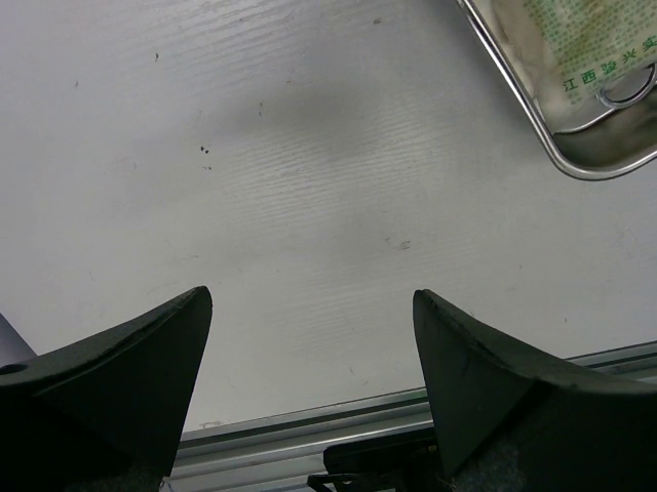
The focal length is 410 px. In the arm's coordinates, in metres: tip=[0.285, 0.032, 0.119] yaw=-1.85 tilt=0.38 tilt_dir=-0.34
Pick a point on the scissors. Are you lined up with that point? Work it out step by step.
Scissors: at (626, 86)
Going straight down, the gripper lands at: (316, 192)
Error right in the picture ≈ 0.163 m
Error up in the picture ≈ 0.061 m
Picture right, in the arm's axes = (cos(yaw), sin(yaw)) = (cos(-1.85), sin(-1.85)) = (-0.276, -0.961)
Picture up, in the arm's axes = (-sin(yaw), cos(yaw)) = (0.961, -0.276)
Move = error right × picture right + error up × picture up = 0.163 × (-0.276, -0.961) + 0.061 × (0.961, -0.276) = (0.014, -0.173) m
Goal = tip + move = (0.285, 0.032) + (0.014, -0.173) = (0.299, -0.141) m
Distance to move = √(0.014² + (-0.173)²) = 0.174 m
Lined up (within 0.02 m)? 0.174 ≥ 0.02, so no
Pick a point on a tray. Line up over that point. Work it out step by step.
Tray: at (575, 154)
Going straight down, the gripper lands at: (316, 192)
Error right in the picture ≈ 0.138 m
Error up in the picture ≈ 0.030 m
Picture right, in the arm's axes = (cos(yaw), sin(yaw)) = (cos(-1.85), sin(-1.85)) = (-0.276, -0.961)
Picture up, in the arm's axes = (-sin(yaw), cos(yaw)) = (0.961, -0.276)
Move = error right × picture right + error up × picture up = 0.138 × (-0.276, -0.961) + 0.030 × (0.961, -0.276) = (-0.009, -0.141) m
Goal = tip + move = (0.285, 0.032) + (-0.009, -0.141) = (0.276, -0.109) m
Distance to move = √((-0.009)² + (-0.141)²) = 0.141 m
Already lined up (within 0.02 m)? 0.141 ≥ 0.02, so no
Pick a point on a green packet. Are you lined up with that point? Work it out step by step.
Green packet: at (585, 42)
Going straight down, the gripper lands at: (316, 192)
Error right in the picture ≈ 0.130 m
Error up in the picture ≈ 0.082 m
Picture right, in the arm's axes = (cos(yaw), sin(yaw)) = (cos(-1.85), sin(-1.85)) = (-0.276, -0.961)
Picture up, in the arm's axes = (-sin(yaw), cos(yaw)) = (0.961, -0.276)
Move = error right × picture right + error up × picture up = 0.130 × (-0.276, -0.961) + 0.082 × (0.961, -0.276) = (0.043, -0.148) m
Goal = tip + move = (0.285, 0.032) + (0.043, -0.148) = (0.328, -0.116) m
Distance to move = √(0.043² + (-0.148)²) = 0.154 m
Lined up (within 0.02 m)? 0.154 ≥ 0.02, so no
